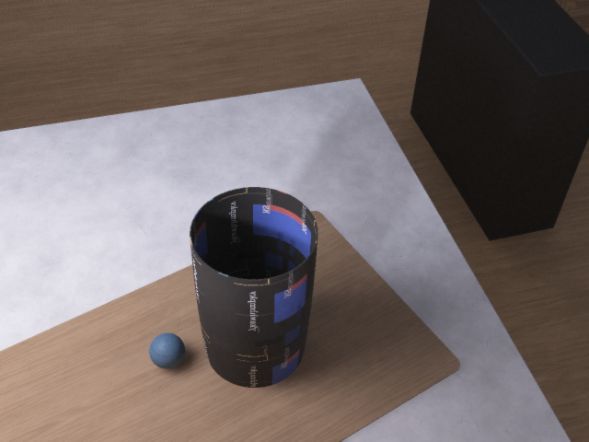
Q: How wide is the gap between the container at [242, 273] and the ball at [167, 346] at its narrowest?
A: 0.023 meters
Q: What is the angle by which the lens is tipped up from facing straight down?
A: 44°
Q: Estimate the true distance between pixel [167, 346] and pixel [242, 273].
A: 0.128 meters
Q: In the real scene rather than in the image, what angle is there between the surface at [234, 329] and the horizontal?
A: 89°
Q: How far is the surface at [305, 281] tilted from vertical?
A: 1°
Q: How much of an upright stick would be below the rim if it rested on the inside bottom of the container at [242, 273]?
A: 0.201 meters
